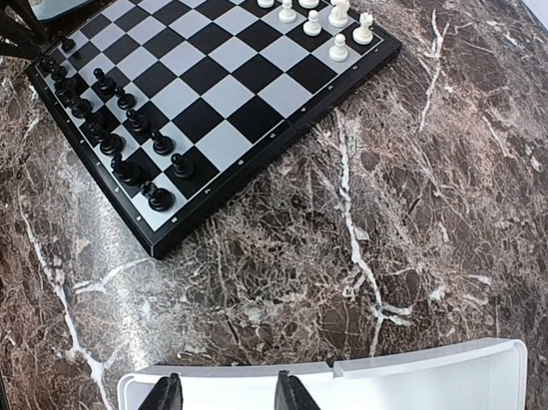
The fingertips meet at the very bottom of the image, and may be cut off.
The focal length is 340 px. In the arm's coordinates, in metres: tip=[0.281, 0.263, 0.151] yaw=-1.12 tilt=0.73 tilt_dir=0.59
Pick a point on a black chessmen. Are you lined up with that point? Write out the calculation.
Black chessmen: pixel (160, 198)
Going straight down, the gripper lands at: (255, 346)
Gap right in the image ~ -0.061 m
Gap up in the image ~ 0.103 m
Image right, in the arm's axes = (cos(yaw), sin(yaw)) = (cos(-1.12), sin(-1.12)) = (0.436, -0.900)
Image up, in the arm's axes = (-sin(yaw), cos(yaw)) = (0.900, 0.436)
Move = gap right * image right + gap up * image up = -0.061 * (0.436, -0.900) + 0.103 * (0.900, 0.436) = (0.066, 0.100) m
Goal = tip + move = (0.281, 0.263) + (0.066, 0.100) = (0.347, 0.363) m
Length of the move = sqrt(0.066**2 + 0.100**2) = 0.120 m
Lined up (within 0.02 m)? 0.120 >= 0.02, so no
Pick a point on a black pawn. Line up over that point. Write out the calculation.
Black pawn: pixel (182, 165)
Going straight down, the gripper lands at: (255, 346)
Gap right in the image ~ -0.046 m
Gap up in the image ~ 0.126 m
Image right, in the arm's axes = (cos(yaw), sin(yaw)) = (cos(-1.12), sin(-1.12)) = (0.436, -0.900)
Image up, in the arm's axes = (-sin(yaw), cos(yaw)) = (0.900, 0.436)
Move = gap right * image right + gap up * image up = -0.046 * (0.436, -0.900) + 0.126 * (0.900, 0.436) = (0.093, 0.096) m
Goal = tip + move = (0.281, 0.263) + (0.093, 0.096) = (0.374, 0.359) m
Length of the move = sqrt(0.093**2 + 0.096**2) = 0.134 m
Already lined up (within 0.02 m)? 0.134 >= 0.02, so no
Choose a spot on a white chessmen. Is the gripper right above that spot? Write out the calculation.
White chessmen: pixel (361, 35)
Going straight down, the gripper lands at: (255, 346)
Gap right in the image ~ 0.105 m
Gap up in the image ~ 0.246 m
Image right, in the arm's axes = (cos(yaw), sin(yaw)) = (cos(-1.12), sin(-1.12)) = (0.436, -0.900)
Image up, in the arm's axes = (-sin(yaw), cos(yaw)) = (0.900, 0.436)
Move = gap right * image right + gap up * image up = 0.105 * (0.436, -0.900) + 0.246 * (0.900, 0.436) = (0.267, 0.013) m
Goal = tip + move = (0.281, 0.263) + (0.267, 0.013) = (0.548, 0.276) m
Length of the move = sqrt(0.267**2 + 0.013**2) = 0.267 m
Lined up (within 0.02 m)? 0.267 >= 0.02, so no
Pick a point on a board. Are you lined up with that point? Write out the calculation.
Board: pixel (233, 82)
Going straight down, the gripper lands at: (255, 346)
Gap right in the image ~ -0.010 m
Gap up in the image ~ 0.204 m
Image right, in the arm's axes = (cos(yaw), sin(yaw)) = (cos(-1.12), sin(-1.12)) = (0.436, -0.900)
Image up, in the arm's axes = (-sin(yaw), cos(yaw)) = (0.900, 0.436)
Move = gap right * image right + gap up * image up = -0.010 * (0.436, -0.900) + 0.204 * (0.900, 0.436) = (0.179, 0.098) m
Goal = tip + move = (0.281, 0.263) + (0.179, 0.098) = (0.460, 0.361) m
Length of the move = sqrt(0.179**2 + 0.098**2) = 0.204 m
Lined up (within 0.02 m)? 0.204 >= 0.02, so no
